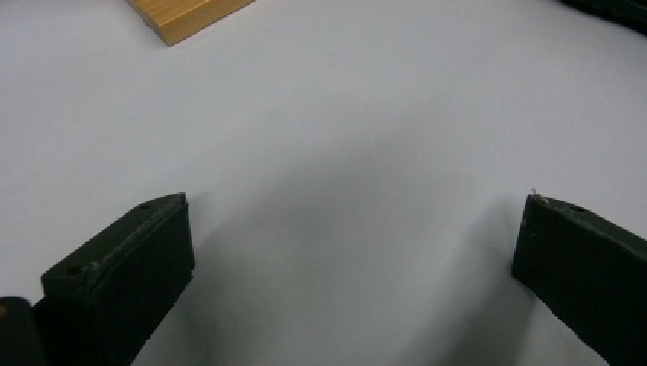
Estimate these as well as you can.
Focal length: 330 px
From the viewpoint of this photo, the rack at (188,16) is 0.137 metres away.
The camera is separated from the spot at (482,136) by 0.121 metres.
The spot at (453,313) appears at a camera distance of 0.096 metres.
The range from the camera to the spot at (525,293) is 0.089 metres.
